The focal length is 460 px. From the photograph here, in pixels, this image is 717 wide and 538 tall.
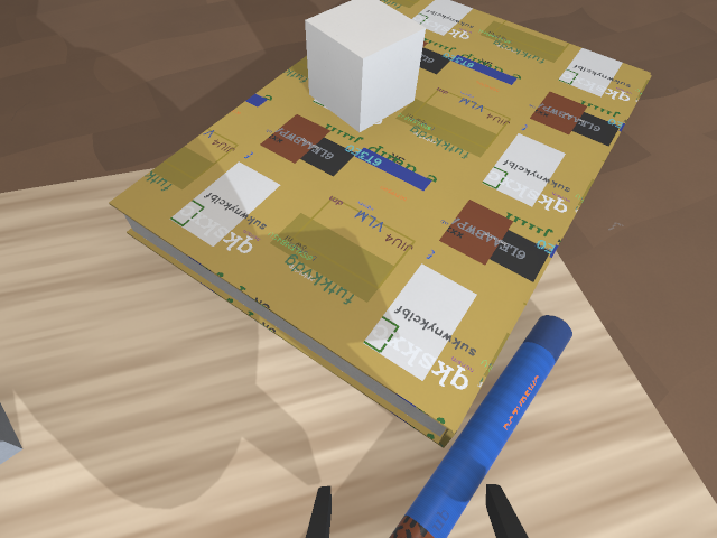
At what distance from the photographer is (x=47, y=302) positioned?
15.9 cm

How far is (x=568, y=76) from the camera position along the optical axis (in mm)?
214

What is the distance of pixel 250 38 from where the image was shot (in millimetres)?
253

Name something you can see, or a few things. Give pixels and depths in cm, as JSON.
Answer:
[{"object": "marker", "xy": [485, 434], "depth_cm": 12.9}, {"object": "block", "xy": [363, 61], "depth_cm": 16.2}, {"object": "book", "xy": [397, 207], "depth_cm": 16.6}]

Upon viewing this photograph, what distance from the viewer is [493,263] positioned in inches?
6.05

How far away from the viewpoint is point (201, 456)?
0.438 ft

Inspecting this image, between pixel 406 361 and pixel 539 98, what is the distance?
0.461ft

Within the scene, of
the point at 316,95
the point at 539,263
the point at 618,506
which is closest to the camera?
the point at 618,506

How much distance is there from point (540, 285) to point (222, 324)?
11.5cm

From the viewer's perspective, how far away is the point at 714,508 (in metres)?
0.131

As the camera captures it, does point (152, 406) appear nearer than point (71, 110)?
Yes

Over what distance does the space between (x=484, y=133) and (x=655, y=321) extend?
0.311ft

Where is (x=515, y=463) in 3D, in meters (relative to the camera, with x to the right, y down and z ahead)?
(0.046, 0.057, 0.136)

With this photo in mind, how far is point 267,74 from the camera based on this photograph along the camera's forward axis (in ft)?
0.774

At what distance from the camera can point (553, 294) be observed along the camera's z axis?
16.9cm

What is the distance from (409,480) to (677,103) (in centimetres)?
23.0

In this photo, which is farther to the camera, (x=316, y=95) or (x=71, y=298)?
(x=316, y=95)

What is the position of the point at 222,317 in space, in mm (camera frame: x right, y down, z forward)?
(-46, 17, 158)
